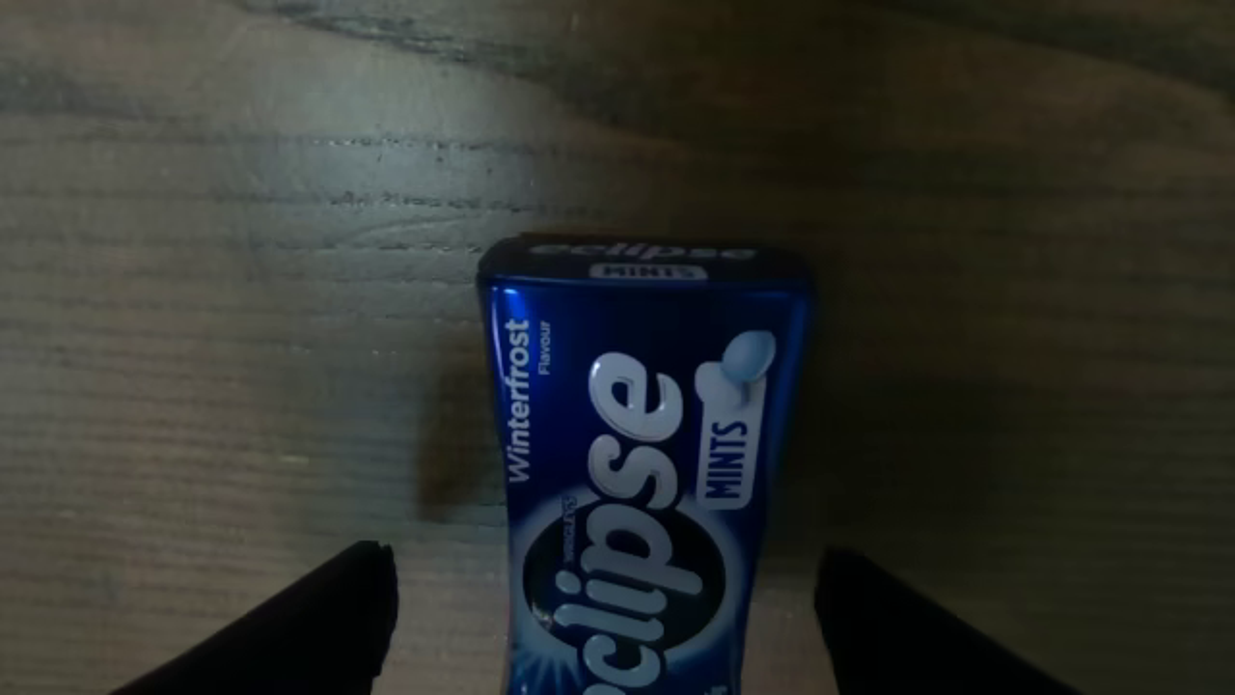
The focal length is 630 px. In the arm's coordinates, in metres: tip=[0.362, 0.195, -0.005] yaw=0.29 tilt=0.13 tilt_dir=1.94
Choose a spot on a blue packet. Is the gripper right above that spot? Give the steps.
Blue packet: pixel (645, 334)
Where the gripper would land: (616, 547)
Gap right in the image ≈ 0.003 m
Gap up in the image ≈ 0.041 m
Image right, in the arm's axes = (cos(yaw), sin(yaw)) = (cos(0.29), sin(0.29)) = (0.958, 0.286)
Image up, in the arm's axes = (-sin(yaw), cos(yaw)) = (-0.286, 0.958)
Move = gap right · image right + gap up · image up = 0.003 · (0.958, 0.286) + 0.041 · (-0.286, 0.958) = (-0.009, 0.040) m
New position = tip + move = (0.362, 0.195) + (-0.009, 0.040) = (0.353, 0.235) m
Distance to move = √((-0.009)² + 0.040²) = 0.041 m
Lined up (within 0.02 m)? 0.041 ≥ 0.02, so no
